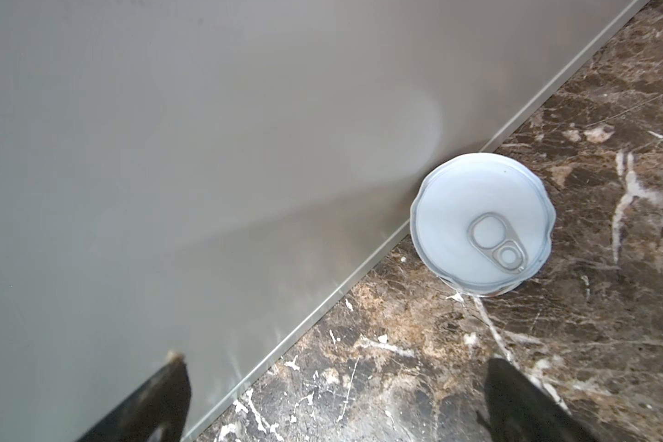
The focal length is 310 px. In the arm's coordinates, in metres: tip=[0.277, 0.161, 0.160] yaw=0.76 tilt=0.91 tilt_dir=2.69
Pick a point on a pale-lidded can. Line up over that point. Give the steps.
Pale-lidded can: pixel (482, 223)
Where the gripper would land: (419, 348)
Error right in the picture ≈ 0.052 m
Error up in the picture ≈ 0.064 m
Picture right, in the arm's axes = (cos(yaw), sin(yaw)) = (cos(0.76), sin(0.76)) = (0.725, 0.689)
Picture up, in the arm's axes = (-sin(yaw), cos(yaw)) = (-0.689, 0.725)
Move = error right × picture right + error up × picture up = 0.052 × (0.725, 0.689) + 0.064 × (-0.689, 0.725) = (-0.006, 0.082) m
Target = tip + move = (0.277, 0.161) + (-0.006, 0.082) = (0.271, 0.243) m
Distance to move = √((-0.006)² + 0.082²) = 0.082 m
Lined up already (within 0.02 m)? 0.082 ≥ 0.02, so no
